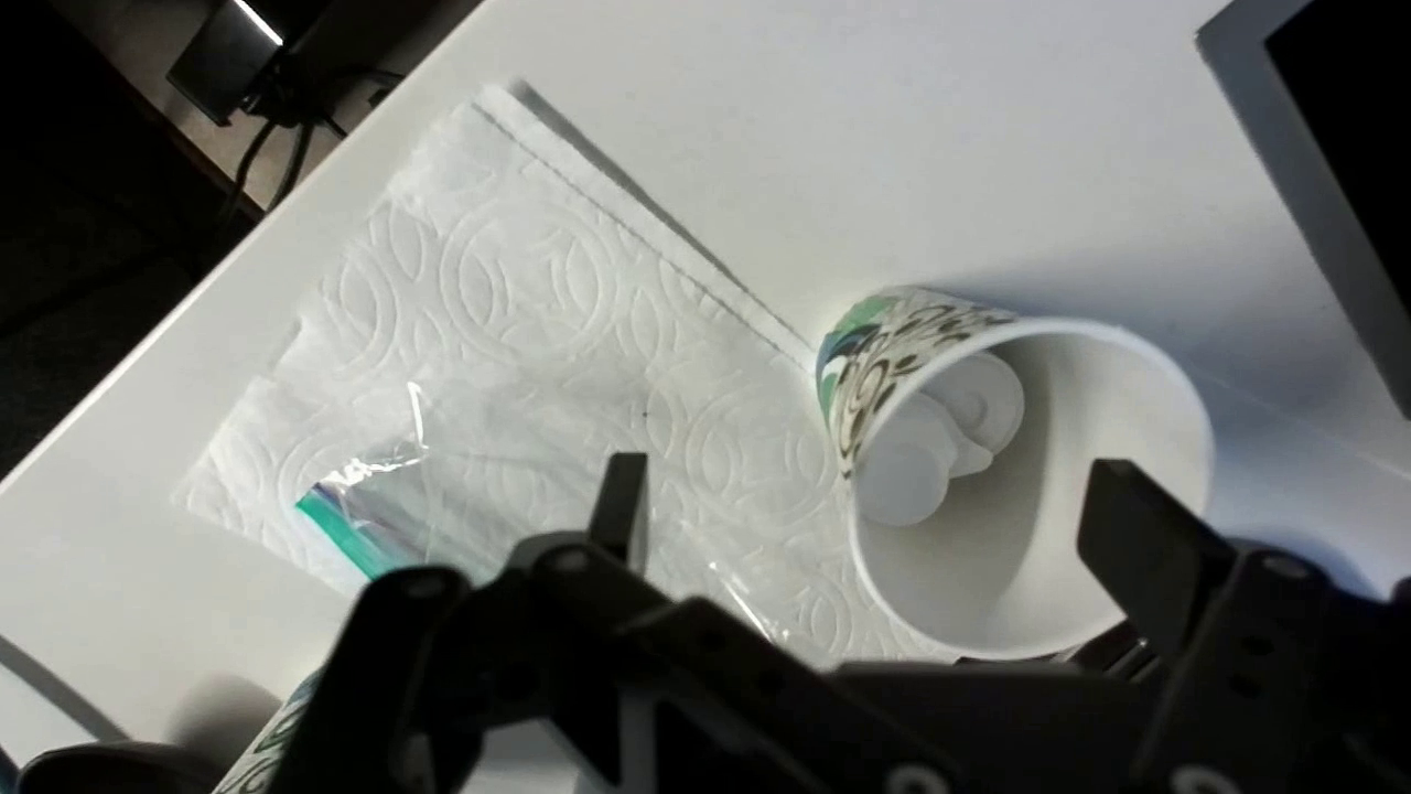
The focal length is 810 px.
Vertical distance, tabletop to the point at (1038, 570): 88 mm
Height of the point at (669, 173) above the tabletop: 0 mm
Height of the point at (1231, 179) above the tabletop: 0 mm
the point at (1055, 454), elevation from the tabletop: 63 mm
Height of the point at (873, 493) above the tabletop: 86 mm
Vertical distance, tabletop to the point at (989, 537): 70 mm
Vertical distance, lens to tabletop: 278 mm
